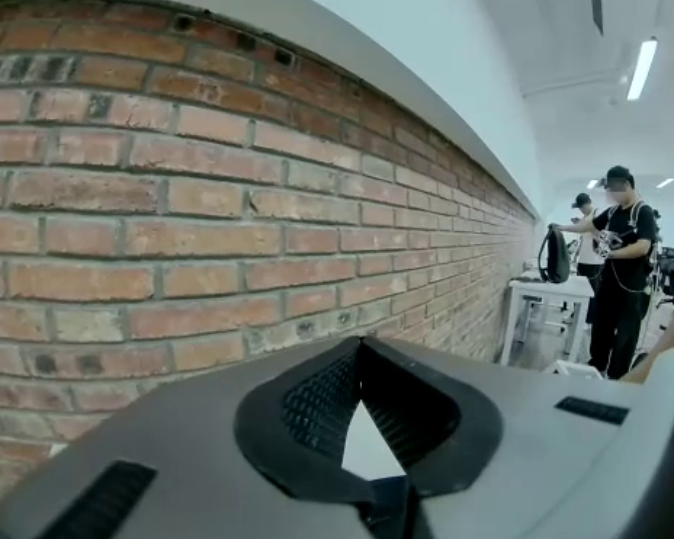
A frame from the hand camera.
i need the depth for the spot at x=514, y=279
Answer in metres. About 1.488 m
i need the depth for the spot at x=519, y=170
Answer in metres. About 1.066 m
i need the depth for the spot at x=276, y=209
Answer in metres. About 0.364 m
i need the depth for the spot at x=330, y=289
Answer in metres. About 0.458 m
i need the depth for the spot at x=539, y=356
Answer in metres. About 1.694 m
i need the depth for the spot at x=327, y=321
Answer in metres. About 0.466 m
